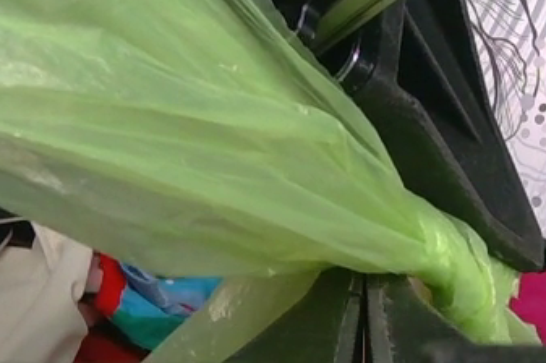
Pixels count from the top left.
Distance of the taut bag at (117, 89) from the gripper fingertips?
Around 3 in to the taut bag at (117, 89).
